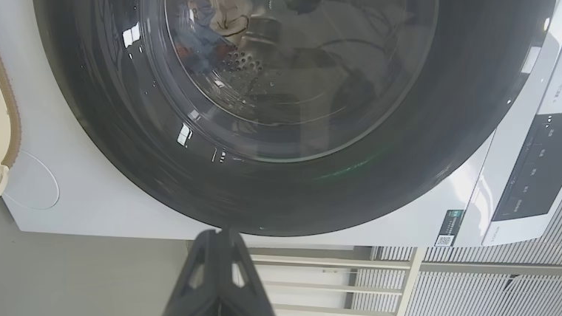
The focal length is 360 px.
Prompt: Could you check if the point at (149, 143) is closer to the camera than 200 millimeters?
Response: no

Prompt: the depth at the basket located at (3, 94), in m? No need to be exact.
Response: roughly 0.38 meters

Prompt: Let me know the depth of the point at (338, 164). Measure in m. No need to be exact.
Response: roughly 0.43 meters

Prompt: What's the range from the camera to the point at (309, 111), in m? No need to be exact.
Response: roughly 0.45 meters

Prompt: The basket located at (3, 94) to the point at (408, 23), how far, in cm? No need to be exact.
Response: roughly 46 centimeters

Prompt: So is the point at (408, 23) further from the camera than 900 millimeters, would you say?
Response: no

